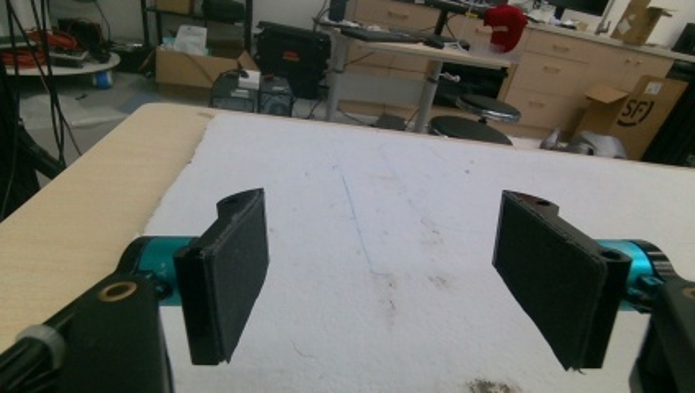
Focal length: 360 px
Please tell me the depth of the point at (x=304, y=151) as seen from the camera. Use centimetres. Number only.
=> 37.5
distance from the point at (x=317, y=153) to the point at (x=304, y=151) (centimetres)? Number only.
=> 1.4
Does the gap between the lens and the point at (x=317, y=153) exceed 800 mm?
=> No
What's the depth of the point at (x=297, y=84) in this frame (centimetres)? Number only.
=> 257.7
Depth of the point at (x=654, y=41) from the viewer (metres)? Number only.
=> 2.758
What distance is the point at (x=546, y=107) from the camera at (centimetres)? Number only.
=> 287.2
